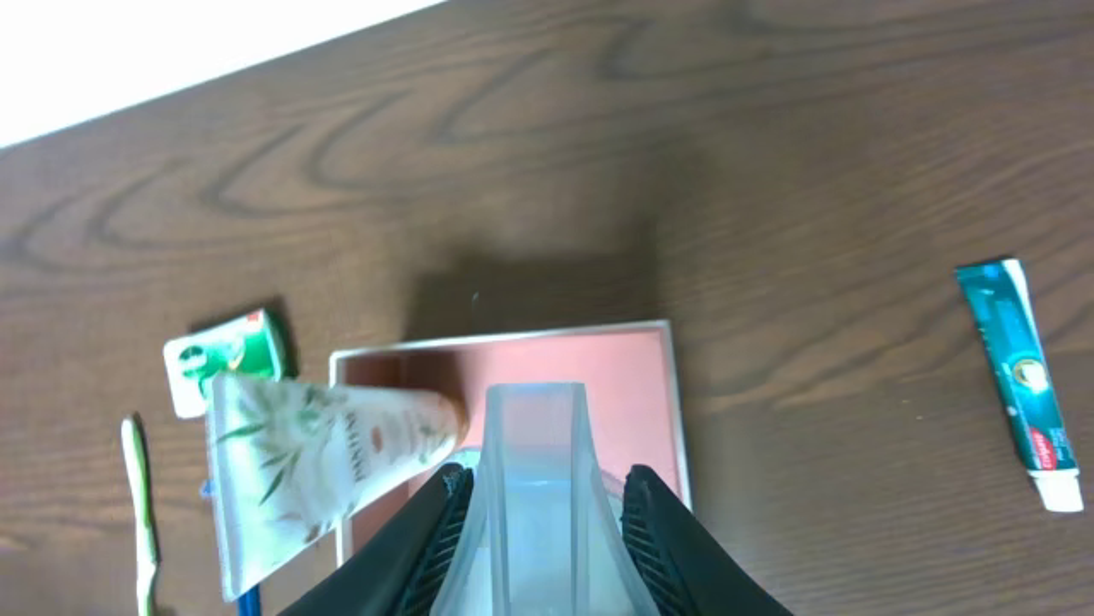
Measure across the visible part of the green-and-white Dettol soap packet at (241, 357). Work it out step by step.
Actual size ≈ 9.2 cm
Endpoints: (169, 384), (283, 343)
Apparent size = √((283 − 169)² + (384 − 343)²) = 121 px
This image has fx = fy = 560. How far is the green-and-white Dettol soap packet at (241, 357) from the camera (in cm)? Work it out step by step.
Depth = focal length × actual size ÷ apparent size = 560 × 9.2 ÷ 121 = 42.6 cm
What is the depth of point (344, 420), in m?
0.25
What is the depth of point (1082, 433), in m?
0.33
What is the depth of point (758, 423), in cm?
35.9
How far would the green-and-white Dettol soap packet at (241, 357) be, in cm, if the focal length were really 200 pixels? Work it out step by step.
Depth = focal length × actual size ÷ apparent size = 200 × 9.2 ÷ 121 = 15.2 cm
